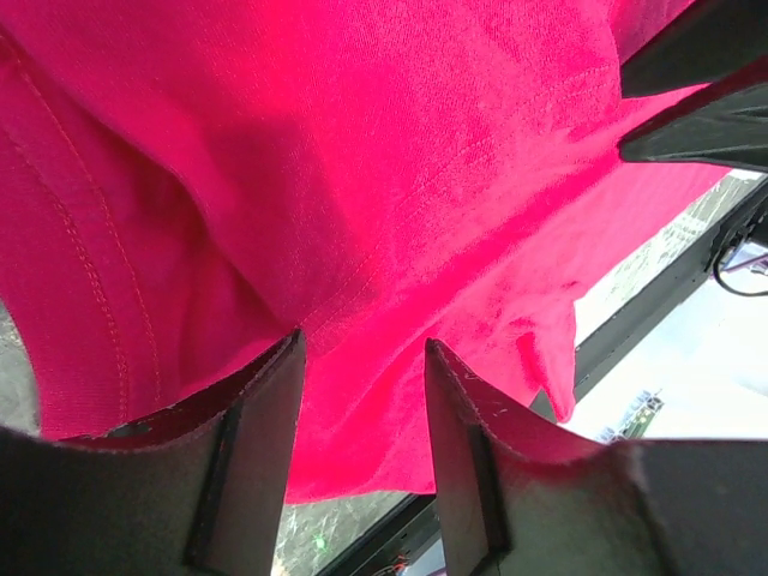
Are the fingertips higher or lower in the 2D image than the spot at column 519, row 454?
Higher.

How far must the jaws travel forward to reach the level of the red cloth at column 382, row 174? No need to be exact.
4 centimetres forward.

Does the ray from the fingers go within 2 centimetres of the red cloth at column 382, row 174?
No

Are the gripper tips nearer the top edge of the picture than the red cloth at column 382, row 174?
No.

